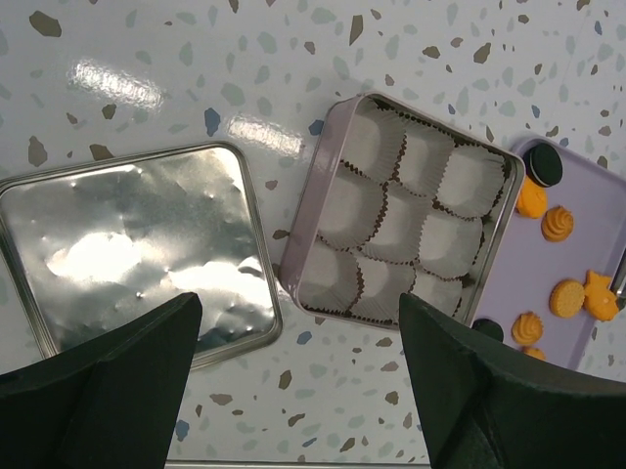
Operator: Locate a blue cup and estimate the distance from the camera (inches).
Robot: Not in the image
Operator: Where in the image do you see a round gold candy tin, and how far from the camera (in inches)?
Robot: No round gold candy tin in view
Operator: how far left-right is the tin seen at <313, 195> relative to the hand
[inches]
Robot: 0.2 to the right
